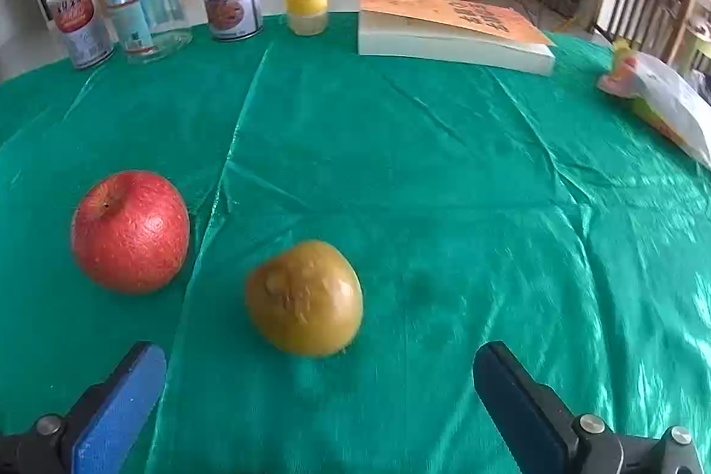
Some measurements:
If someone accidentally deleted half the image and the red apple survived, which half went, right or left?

Right

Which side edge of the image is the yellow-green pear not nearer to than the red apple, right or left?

Left

